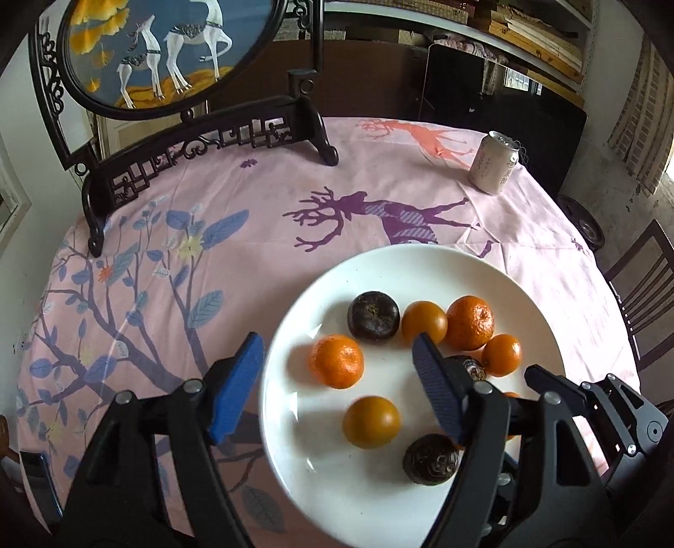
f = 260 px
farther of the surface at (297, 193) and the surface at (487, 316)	the surface at (297, 193)
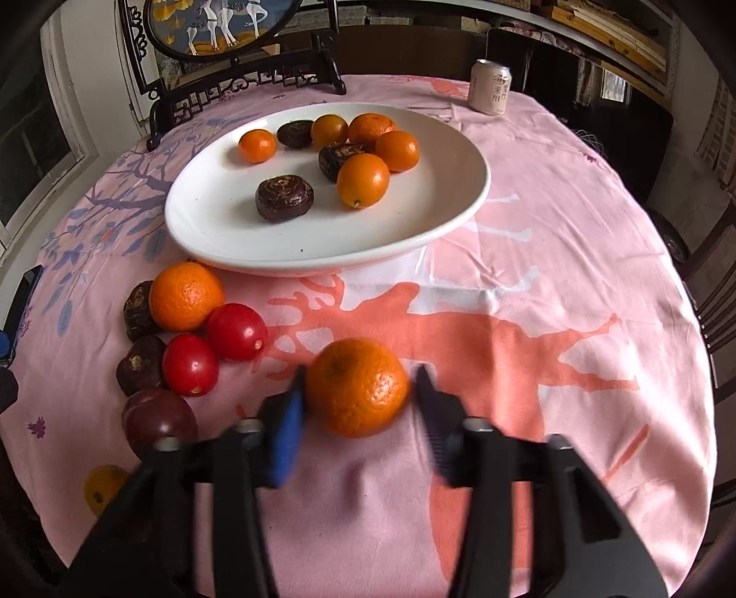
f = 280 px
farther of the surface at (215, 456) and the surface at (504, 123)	the surface at (504, 123)
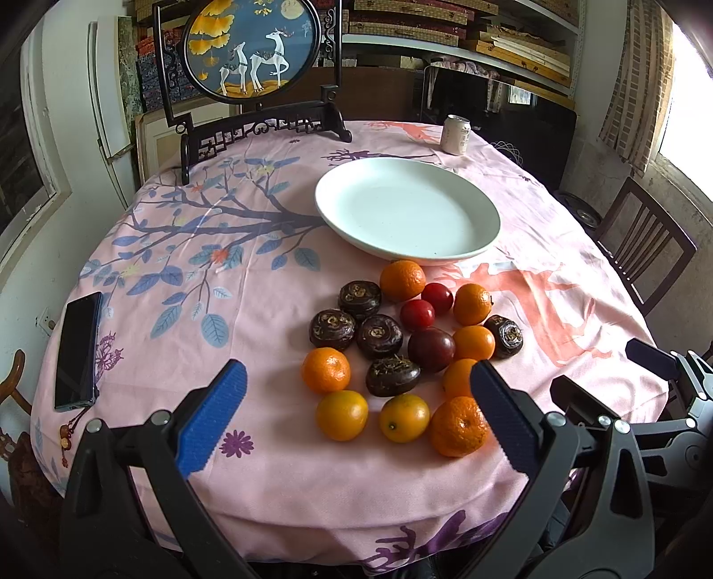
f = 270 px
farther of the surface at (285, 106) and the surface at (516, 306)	the surface at (285, 106)
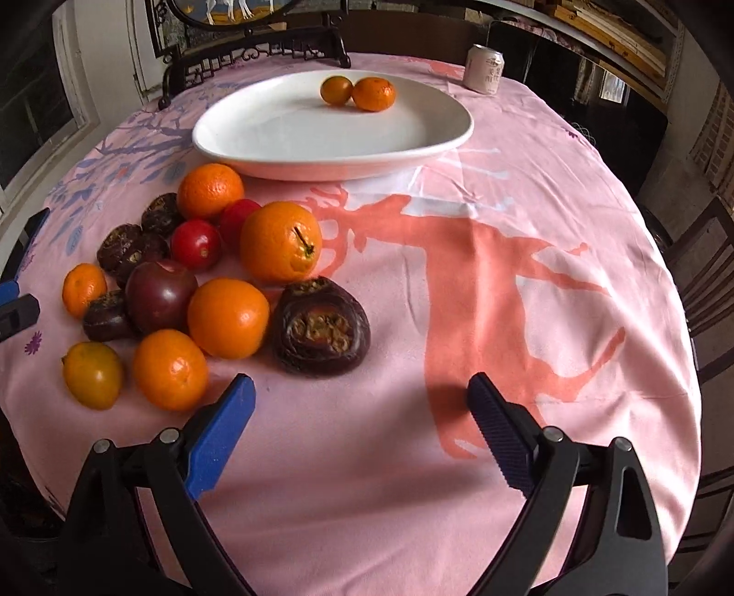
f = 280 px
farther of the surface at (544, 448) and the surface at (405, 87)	the surface at (405, 87)
